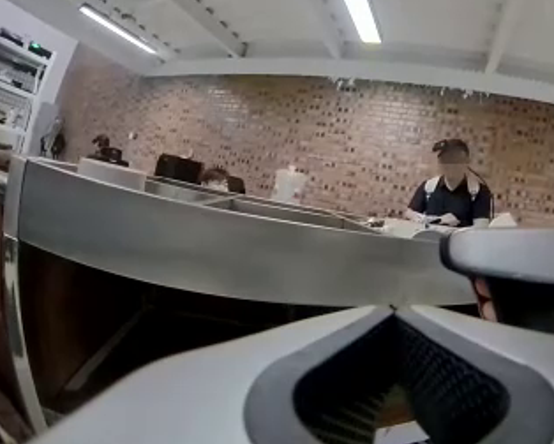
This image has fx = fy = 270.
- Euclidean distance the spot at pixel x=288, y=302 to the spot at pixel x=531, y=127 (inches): 109.8
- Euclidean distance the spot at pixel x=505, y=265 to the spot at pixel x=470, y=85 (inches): 108.8
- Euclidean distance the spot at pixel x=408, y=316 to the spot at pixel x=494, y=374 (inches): 1.7
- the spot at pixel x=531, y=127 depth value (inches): 62.5
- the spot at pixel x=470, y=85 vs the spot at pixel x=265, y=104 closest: spot at pixel x=470, y=85
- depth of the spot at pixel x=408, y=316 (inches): 3.6
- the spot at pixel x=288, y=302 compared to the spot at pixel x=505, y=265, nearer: spot at pixel x=505, y=265
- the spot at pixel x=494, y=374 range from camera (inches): 1.9
